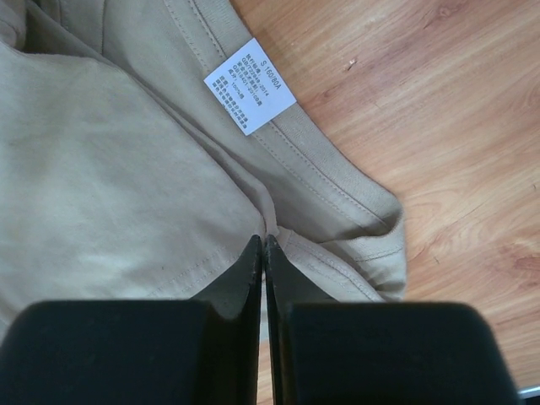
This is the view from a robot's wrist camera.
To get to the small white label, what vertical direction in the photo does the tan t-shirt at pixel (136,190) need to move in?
up
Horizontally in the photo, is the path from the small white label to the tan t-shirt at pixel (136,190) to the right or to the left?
left
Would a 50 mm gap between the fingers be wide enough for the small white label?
yes
